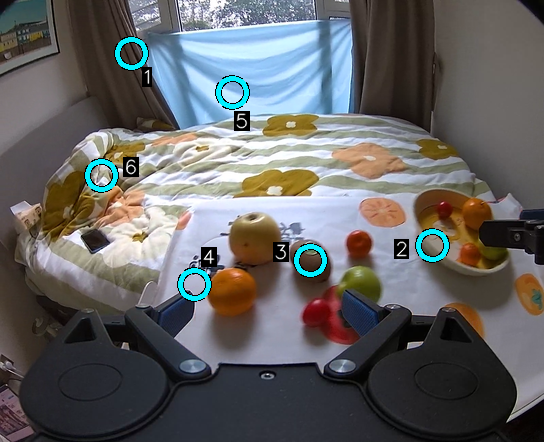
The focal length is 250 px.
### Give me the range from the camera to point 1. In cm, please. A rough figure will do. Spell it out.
One hundred nine centimetres

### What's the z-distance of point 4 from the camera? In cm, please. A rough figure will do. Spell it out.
Thirty-four centimetres

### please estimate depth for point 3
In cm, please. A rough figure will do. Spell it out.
Thirty-one centimetres

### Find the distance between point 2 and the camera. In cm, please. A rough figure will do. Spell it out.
Thirty centimetres

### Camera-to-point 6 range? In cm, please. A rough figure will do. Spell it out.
Eighty-eight centimetres

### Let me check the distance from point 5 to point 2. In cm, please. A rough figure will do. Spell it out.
One hundred fifty-five centimetres

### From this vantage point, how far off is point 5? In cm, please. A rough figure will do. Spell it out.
One hundred forty-five centimetres

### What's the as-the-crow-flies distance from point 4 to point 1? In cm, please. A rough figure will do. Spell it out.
One hundred sixty centimetres

